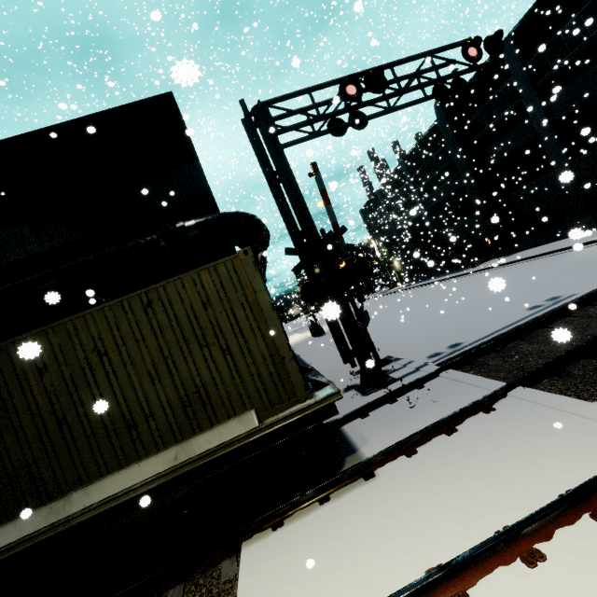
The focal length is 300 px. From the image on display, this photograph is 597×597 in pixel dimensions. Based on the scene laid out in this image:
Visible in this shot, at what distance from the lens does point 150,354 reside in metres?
4.59

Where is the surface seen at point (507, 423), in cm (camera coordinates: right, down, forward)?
(320, 192, 457)

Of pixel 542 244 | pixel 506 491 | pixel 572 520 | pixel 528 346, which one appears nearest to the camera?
pixel 572 520

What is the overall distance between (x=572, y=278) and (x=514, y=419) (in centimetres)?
1117

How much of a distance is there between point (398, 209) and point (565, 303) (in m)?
35.3

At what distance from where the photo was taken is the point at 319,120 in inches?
342

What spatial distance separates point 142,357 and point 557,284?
15.0 metres

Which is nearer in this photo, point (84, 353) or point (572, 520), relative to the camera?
point (572, 520)

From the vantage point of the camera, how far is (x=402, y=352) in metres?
11.8

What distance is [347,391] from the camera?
9.08m

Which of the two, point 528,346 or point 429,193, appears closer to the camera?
point 528,346

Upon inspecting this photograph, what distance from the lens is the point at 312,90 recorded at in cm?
873

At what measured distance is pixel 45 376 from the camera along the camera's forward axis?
14.4 ft

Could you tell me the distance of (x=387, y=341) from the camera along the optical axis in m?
14.7

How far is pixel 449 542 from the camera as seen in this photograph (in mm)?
3107

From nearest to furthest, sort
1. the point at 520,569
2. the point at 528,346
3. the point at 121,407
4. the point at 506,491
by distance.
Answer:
the point at 520,569 → the point at 506,491 → the point at 121,407 → the point at 528,346

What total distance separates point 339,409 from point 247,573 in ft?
14.9

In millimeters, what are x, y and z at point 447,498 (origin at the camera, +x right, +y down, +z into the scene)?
(1828, 2459, 3668)

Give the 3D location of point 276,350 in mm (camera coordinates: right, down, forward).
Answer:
(-356, 841, 4848)

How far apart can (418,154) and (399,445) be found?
36774mm

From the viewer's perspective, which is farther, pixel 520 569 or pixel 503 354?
pixel 503 354

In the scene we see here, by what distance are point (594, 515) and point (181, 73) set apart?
458 cm

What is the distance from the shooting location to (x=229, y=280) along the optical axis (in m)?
4.86
